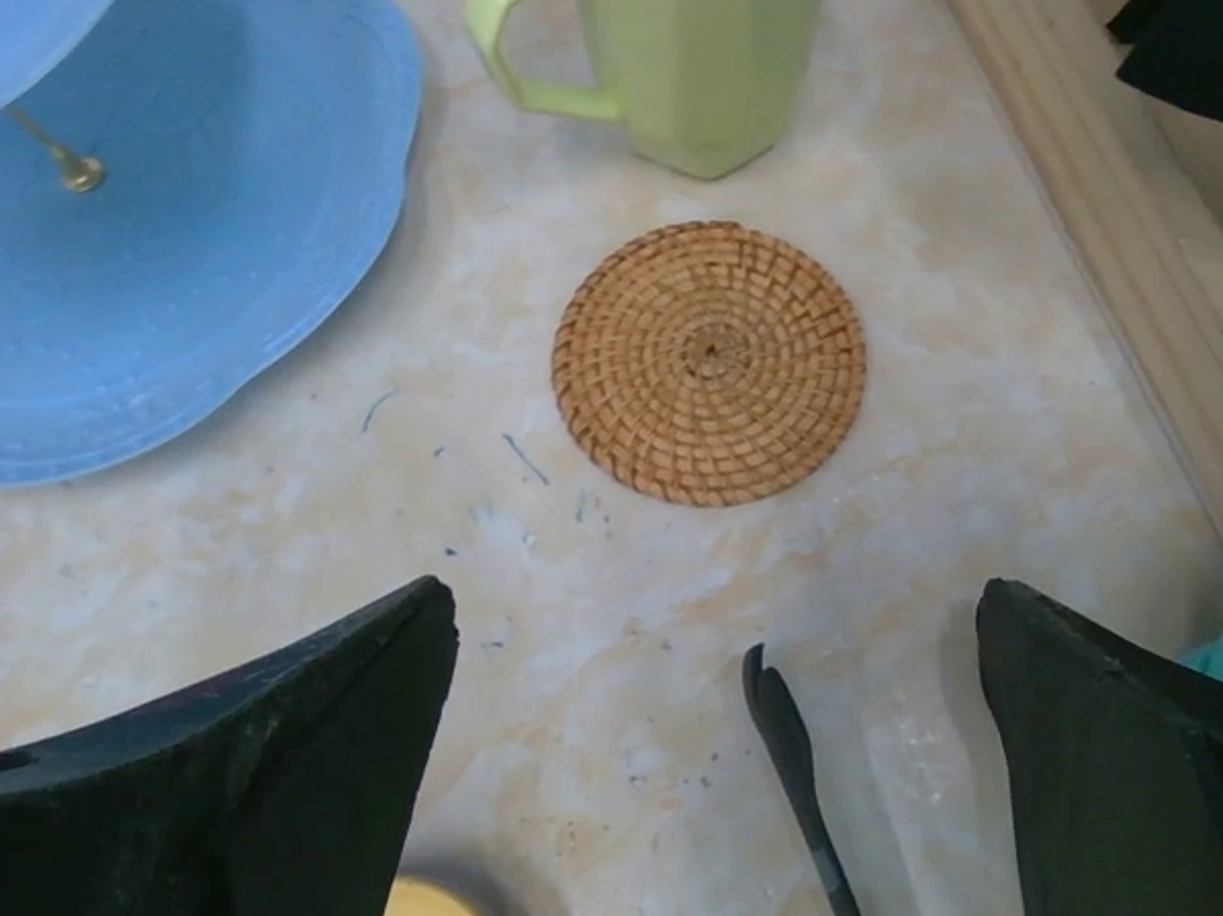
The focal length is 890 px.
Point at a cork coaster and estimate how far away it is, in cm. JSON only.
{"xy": [710, 336], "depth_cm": 30.8}
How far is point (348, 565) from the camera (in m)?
0.284
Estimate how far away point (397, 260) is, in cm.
32.2
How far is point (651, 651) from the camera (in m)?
0.278
